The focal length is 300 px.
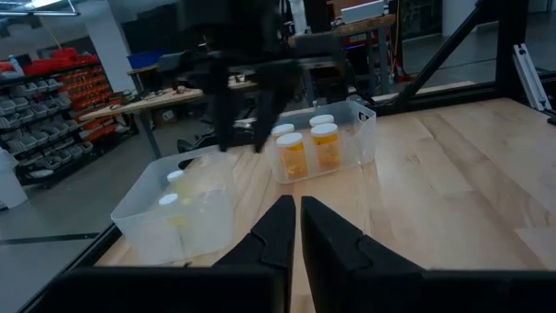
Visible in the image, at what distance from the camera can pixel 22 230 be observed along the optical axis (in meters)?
2.57

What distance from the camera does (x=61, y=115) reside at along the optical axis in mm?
3627

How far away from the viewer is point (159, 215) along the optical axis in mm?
365

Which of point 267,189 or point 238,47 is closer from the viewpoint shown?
point 238,47

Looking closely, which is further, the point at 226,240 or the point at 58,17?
the point at 58,17

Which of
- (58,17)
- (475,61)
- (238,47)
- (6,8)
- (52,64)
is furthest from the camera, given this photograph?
(58,17)

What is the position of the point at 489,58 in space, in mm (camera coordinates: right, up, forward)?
(2747, 1276, 3866)

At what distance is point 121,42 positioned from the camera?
4.84m

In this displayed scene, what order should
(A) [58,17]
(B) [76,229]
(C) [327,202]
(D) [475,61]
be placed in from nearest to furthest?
(C) [327,202] → (B) [76,229] → (D) [475,61] → (A) [58,17]

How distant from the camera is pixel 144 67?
4.41 meters

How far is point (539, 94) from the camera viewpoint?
0.60m

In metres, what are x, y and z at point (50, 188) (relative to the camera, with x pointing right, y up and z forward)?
(-2.663, -0.376, 3.410)

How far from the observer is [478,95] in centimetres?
68.5

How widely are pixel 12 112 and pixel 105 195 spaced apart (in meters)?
1.47

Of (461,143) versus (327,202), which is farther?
(461,143)

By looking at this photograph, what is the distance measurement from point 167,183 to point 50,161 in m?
3.88

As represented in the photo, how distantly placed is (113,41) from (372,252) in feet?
18.98

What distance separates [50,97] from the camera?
3.55 metres

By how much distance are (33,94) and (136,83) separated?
54.31 inches

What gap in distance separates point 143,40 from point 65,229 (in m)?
3.36

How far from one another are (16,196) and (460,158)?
413.5cm

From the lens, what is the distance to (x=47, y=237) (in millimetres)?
2353

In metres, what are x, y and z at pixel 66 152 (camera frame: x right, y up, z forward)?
(-2.603, 0.045, 3.590)
